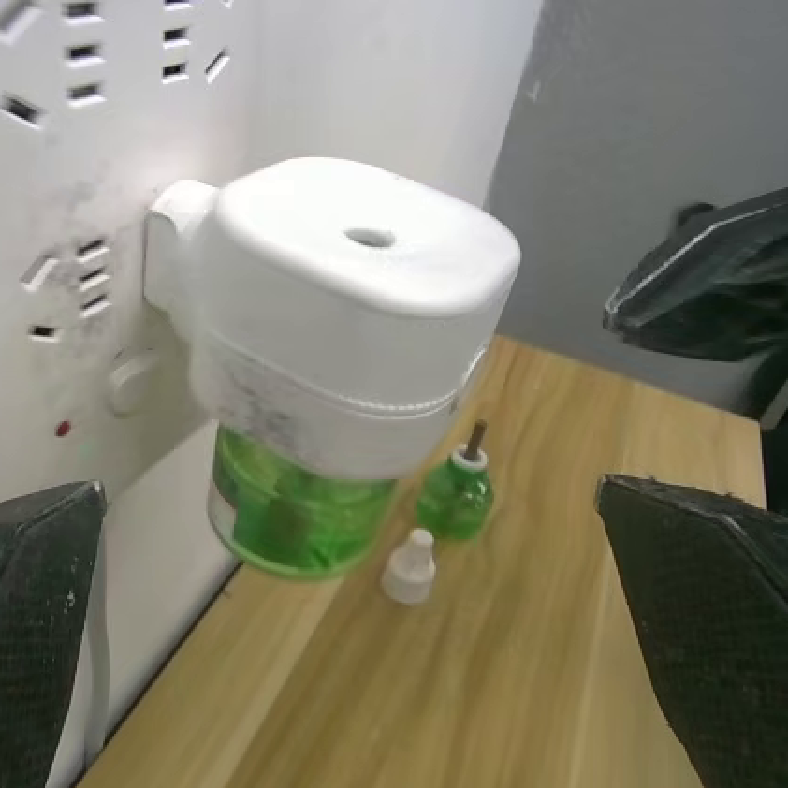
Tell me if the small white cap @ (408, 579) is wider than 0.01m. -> Yes
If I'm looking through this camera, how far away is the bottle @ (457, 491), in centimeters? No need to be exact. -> ~44cm
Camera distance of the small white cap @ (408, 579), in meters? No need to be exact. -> ~0.41m
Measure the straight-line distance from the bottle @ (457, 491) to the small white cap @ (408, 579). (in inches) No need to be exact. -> ~3in
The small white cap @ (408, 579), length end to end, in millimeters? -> ~44mm
